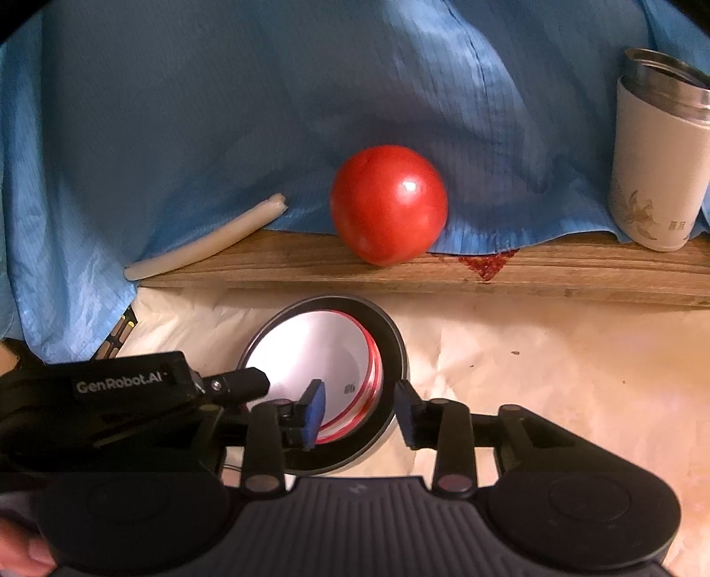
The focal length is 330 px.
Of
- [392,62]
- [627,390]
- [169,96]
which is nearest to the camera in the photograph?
[392,62]

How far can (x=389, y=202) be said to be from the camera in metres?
0.16

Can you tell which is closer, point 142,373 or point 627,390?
point 142,373

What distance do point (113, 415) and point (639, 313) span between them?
0.907 feet

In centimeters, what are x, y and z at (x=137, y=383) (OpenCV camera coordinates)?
(-7.7, 2.6, 9.3)

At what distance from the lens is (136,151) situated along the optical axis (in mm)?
224

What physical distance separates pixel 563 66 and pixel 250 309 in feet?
1.07

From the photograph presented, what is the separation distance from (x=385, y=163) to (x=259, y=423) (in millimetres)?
136

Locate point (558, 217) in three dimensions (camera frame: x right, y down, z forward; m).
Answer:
(0.114, -0.052, 0.159)

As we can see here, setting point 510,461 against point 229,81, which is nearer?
point 510,461

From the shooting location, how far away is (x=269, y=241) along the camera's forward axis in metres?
0.26

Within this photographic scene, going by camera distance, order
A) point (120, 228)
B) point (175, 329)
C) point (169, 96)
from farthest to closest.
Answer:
1. point (175, 329)
2. point (120, 228)
3. point (169, 96)

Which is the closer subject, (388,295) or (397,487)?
(397,487)

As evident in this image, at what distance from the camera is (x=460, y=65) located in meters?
0.12

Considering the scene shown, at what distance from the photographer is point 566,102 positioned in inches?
5.28

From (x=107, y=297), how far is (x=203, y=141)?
241mm

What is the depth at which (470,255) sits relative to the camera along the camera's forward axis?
0.604ft

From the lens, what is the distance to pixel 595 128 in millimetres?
138

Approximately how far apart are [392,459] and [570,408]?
121 mm

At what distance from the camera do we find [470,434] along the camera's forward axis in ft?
0.24

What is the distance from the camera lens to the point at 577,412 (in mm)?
166

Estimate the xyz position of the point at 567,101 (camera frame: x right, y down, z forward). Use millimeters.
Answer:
(121, -120, 134)

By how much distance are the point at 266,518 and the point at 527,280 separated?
0.17 meters
